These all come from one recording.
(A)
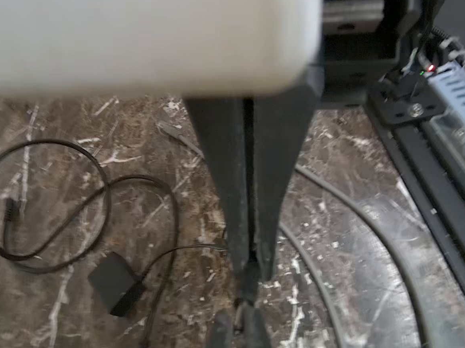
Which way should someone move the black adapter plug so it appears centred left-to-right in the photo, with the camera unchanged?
right
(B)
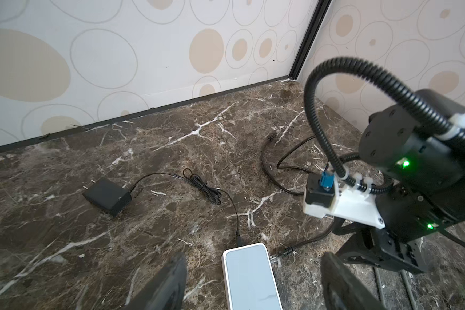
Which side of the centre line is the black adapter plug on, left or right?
left
